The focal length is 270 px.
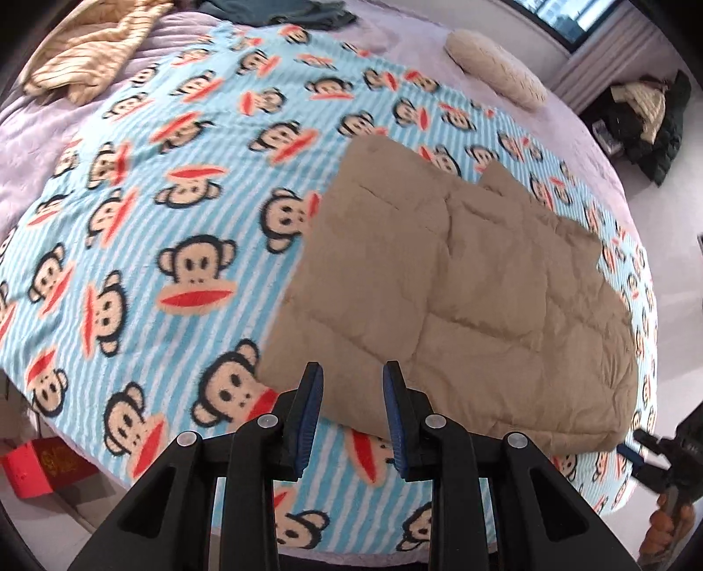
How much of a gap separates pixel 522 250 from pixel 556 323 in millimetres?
78

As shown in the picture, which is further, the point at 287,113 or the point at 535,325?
the point at 287,113

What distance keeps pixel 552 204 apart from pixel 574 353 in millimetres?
348

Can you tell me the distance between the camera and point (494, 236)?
0.22 meters

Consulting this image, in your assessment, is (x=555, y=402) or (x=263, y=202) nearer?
(x=555, y=402)

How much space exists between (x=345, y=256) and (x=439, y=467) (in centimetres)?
14.8

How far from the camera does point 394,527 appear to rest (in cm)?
17.0

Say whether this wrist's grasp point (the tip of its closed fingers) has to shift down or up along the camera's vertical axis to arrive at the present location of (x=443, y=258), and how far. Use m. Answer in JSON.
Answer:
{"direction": "up", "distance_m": 0.067}

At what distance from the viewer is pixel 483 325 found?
0.652 feet

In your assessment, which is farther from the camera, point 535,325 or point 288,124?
point 288,124

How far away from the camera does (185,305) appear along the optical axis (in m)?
0.20

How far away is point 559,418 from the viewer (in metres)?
0.18

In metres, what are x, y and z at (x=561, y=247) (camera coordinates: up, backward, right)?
(0.060, -0.243, 0.241)

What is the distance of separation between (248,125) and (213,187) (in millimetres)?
113

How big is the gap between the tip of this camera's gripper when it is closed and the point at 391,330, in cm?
6.1

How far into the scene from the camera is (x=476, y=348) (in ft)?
0.64

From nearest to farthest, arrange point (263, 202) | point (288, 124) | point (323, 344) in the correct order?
1. point (323, 344)
2. point (263, 202)
3. point (288, 124)

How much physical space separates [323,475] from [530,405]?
180mm

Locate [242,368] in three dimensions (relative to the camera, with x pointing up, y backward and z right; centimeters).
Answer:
(-5.4, -19.7, -8.8)

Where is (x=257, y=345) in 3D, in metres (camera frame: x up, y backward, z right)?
(-0.037, -0.207, -0.078)

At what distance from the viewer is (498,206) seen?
9.43 inches

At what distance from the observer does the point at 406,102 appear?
0.37 metres

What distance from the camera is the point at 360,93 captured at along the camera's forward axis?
0.35m

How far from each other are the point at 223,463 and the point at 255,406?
0.13 m

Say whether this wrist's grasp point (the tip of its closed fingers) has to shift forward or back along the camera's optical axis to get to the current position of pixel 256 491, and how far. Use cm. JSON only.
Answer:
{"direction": "back", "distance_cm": 8.3}

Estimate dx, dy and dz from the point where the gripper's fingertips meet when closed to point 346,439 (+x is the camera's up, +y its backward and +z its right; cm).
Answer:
(-7.4, -6.1, -0.5)

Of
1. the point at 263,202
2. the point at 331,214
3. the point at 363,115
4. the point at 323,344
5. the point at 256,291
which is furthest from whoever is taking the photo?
the point at 363,115
